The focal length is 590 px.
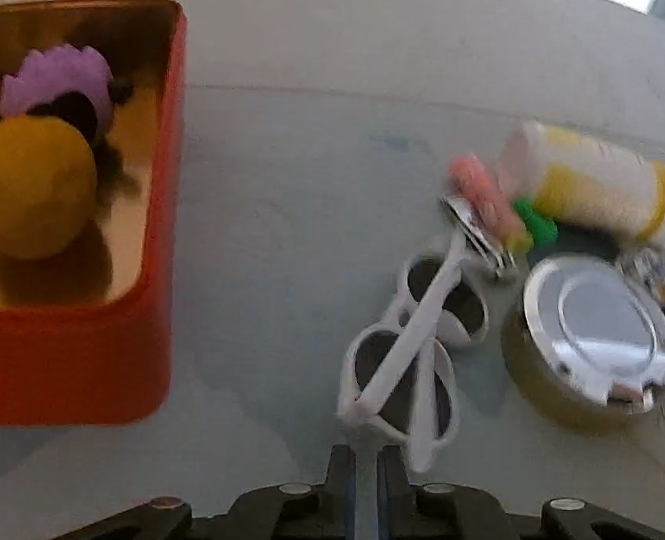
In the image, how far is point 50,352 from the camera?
0.145m

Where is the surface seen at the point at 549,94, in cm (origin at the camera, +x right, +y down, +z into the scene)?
(15.1, -12.6, 38.2)

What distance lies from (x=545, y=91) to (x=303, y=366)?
28.5 cm

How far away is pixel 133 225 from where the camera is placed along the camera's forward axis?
0.238m

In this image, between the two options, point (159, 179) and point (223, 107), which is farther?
point (223, 107)

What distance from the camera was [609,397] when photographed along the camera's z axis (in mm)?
198

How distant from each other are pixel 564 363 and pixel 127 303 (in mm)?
153

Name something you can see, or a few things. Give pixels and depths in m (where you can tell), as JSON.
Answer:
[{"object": "purple toy", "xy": [57, 79], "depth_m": 0.217}, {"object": "yellow ball", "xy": [30, 189], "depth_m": 0.177}, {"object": "white sunglasses", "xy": [411, 346]}, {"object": "round tin can", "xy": [595, 338], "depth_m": 0.212}]

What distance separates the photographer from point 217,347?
0.691 ft

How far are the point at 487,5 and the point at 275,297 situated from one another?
0.373m

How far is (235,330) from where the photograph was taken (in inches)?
8.52

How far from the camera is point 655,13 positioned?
103.30 inches

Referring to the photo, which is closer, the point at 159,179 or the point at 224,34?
the point at 159,179

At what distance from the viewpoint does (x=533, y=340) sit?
0.689ft

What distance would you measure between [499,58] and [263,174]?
0.750 feet

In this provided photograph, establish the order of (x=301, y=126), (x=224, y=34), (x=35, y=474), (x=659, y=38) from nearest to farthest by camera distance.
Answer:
1. (x=35, y=474)
2. (x=301, y=126)
3. (x=224, y=34)
4. (x=659, y=38)

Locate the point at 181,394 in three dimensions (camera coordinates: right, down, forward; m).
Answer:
(-0.053, 0.042, 0.196)

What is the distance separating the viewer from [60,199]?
18.6 centimetres
